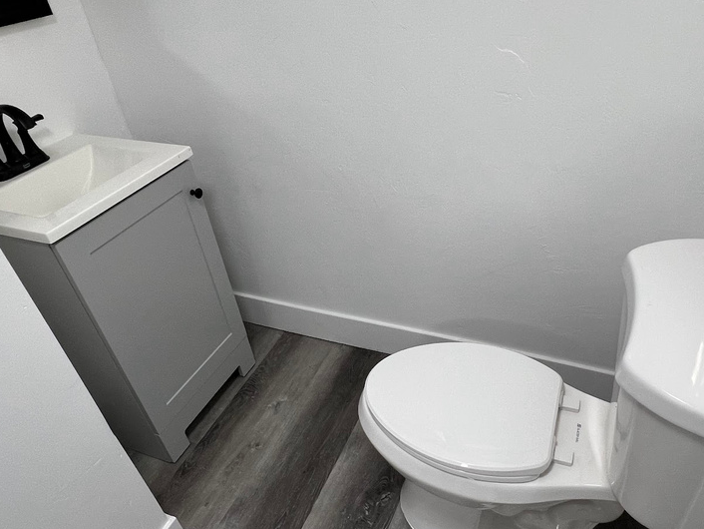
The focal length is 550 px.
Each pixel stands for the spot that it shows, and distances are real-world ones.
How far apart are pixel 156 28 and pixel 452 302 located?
3.63 ft

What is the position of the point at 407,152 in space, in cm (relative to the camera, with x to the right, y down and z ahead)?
(15, -29, 142)

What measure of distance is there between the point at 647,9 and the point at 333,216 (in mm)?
947

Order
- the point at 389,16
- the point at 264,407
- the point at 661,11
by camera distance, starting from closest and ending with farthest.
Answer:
1. the point at 661,11
2. the point at 389,16
3. the point at 264,407

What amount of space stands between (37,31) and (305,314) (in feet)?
3.59

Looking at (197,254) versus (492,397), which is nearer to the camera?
(492,397)

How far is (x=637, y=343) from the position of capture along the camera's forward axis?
0.77 metres

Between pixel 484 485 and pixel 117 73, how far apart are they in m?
1.53

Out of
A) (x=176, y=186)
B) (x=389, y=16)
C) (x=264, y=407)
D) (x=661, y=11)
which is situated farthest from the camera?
(x=264, y=407)

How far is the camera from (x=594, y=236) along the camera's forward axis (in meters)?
1.31

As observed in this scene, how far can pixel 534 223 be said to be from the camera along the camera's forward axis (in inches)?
53.7

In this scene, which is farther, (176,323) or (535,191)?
(176,323)

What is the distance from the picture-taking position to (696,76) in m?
1.03

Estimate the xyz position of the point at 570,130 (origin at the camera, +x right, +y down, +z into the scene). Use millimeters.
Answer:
(488, -298, 1200)

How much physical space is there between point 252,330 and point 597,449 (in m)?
1.38

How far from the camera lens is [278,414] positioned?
174 centimetres

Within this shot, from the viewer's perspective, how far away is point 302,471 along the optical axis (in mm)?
1546

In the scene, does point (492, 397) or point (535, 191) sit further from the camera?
point (535, 191)

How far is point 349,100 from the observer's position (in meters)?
1.41

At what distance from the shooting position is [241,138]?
1641 millimetres

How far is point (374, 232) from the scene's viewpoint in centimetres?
162

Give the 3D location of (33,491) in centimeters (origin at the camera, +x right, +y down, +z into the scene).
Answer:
(-54, 39, 99)

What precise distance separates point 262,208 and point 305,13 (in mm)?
618
